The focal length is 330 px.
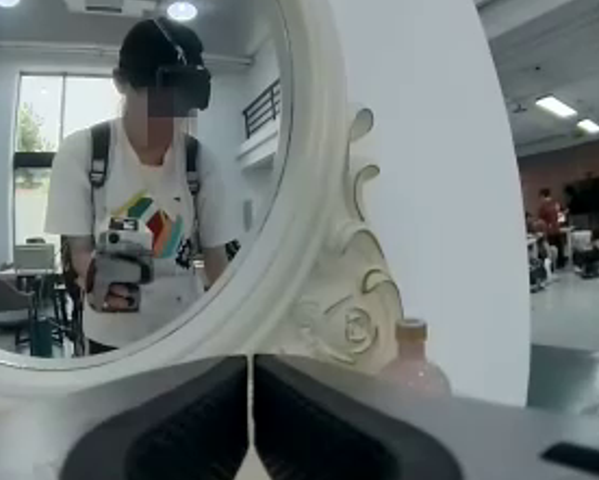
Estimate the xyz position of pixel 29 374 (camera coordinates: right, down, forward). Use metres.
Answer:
(-0.196, 0.110, 0.190)

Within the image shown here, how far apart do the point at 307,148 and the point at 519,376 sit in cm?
76.4

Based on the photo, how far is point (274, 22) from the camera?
1.047 ft

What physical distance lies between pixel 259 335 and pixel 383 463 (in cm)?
22.2

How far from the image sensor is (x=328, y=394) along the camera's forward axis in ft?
0.273

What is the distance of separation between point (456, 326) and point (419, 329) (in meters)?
0.260

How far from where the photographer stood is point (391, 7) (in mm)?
437

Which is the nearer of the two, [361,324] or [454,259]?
[361,324]

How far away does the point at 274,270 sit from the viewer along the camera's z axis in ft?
0.910

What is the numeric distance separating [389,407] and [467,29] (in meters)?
0.858

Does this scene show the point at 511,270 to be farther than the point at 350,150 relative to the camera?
Yes

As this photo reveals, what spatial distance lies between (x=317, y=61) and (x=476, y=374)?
57.4 centimetres

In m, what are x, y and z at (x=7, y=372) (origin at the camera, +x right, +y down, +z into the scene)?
(-0.209, 0.108, 0.180)

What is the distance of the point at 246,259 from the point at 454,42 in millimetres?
632

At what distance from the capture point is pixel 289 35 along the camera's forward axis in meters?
0.314

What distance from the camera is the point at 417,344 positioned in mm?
302

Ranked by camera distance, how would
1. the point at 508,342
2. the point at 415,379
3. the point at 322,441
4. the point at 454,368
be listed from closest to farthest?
the point at 322,441, the point at 415,379, the point at 454,368, the point at 508,342

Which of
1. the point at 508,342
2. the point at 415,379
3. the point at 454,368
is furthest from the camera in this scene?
the point at 508,342

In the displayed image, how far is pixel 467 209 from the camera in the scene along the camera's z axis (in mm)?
542

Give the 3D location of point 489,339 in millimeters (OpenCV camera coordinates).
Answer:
(361, 194, 589)

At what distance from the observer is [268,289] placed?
10.74 inches

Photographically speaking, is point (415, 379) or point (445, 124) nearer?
point (415, 379)

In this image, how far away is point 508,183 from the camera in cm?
68.4
